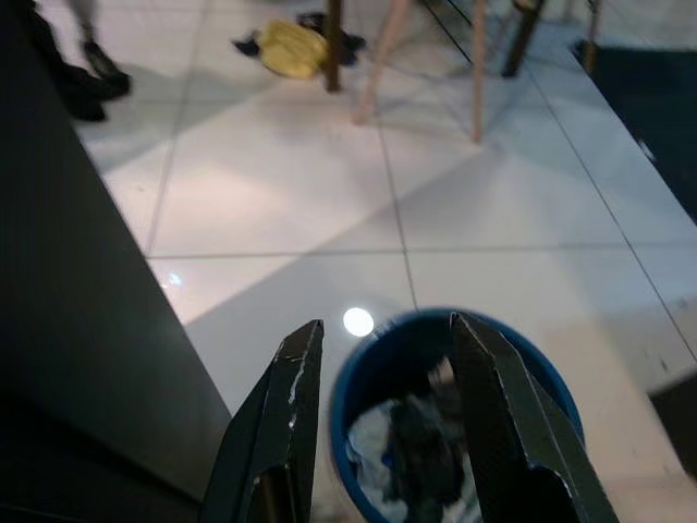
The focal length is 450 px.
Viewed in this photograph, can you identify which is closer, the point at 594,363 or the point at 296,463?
the point at 296,463

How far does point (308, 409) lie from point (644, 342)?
989 mm

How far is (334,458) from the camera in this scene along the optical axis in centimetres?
47.0

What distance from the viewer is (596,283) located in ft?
3.093

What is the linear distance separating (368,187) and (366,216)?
0.292 ft

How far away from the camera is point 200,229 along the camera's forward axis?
938mm

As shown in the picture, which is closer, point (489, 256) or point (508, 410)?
point (508, 410)

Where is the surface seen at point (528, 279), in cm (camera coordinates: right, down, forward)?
(37.0, 4.1, 93.0)

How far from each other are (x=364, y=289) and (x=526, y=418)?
81.3 centimetres

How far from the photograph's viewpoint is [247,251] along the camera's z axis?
91.5 cm

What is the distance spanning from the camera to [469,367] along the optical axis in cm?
9.6

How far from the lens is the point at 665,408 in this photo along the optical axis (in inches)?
31.25

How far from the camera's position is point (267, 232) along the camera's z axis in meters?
0.947

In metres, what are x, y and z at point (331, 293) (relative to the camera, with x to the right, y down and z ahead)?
(-0.039, 0.066, 0.876)

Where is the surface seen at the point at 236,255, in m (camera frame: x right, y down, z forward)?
(-0.233, -0.009, 0.908)

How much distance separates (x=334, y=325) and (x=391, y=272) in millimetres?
167

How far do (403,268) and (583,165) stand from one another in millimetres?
631

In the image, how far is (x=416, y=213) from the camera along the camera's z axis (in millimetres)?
1016

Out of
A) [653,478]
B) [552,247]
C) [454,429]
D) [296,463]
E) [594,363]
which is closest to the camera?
[296,463]

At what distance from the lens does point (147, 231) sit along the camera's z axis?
922 mm

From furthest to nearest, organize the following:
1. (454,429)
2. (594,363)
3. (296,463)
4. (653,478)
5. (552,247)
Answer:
1. (552,247)
2. (594,363)
3. (653,478)
4. (454,429)
5. (296,463)

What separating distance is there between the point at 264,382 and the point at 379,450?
0.515 m

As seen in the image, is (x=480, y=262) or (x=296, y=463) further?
(x=480, y=262)
